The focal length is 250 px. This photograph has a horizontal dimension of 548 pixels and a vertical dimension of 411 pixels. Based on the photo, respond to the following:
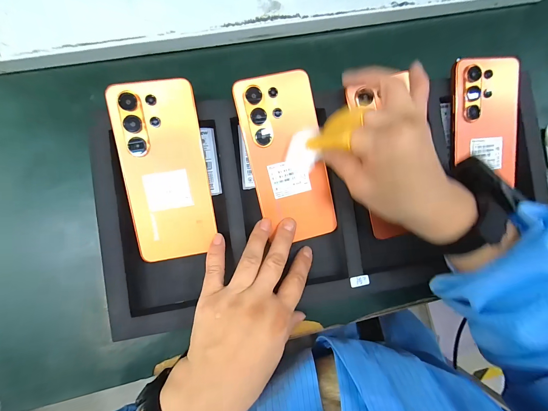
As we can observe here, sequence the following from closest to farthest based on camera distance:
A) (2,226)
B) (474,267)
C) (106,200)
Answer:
(474,267) < (106,200) < (2,226)

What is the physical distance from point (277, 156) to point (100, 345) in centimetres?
27.2

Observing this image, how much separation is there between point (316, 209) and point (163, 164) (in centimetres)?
16.1

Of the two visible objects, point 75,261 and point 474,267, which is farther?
point 75,261

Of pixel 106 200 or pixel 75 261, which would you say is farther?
pixel 75 261

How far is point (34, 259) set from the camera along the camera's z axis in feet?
0.86

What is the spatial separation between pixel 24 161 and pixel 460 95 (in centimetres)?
47.3

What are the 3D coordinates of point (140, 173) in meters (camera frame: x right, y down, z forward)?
(-0.128, -0.031, 0.242)

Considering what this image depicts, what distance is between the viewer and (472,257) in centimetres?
20.9

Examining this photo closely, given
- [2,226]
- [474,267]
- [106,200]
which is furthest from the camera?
[2,226]

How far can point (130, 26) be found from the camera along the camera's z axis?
26.0 cm

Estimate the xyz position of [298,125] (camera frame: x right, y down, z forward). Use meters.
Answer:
(0.025, -0.081, 0.255)

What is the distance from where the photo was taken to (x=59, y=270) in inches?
10.41

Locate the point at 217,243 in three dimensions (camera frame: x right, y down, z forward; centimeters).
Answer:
(-5.3, 3.6, 23.8)

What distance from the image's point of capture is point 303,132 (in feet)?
0.81

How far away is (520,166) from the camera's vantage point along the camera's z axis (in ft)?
0.95

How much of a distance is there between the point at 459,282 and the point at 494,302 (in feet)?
0.08

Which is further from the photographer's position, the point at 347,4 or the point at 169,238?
the point at 347,4

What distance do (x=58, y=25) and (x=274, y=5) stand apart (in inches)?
8.71

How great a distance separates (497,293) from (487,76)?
0.23 metres

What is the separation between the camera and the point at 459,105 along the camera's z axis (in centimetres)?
27.4

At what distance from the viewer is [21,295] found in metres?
0.26

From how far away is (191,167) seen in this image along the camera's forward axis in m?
0.25
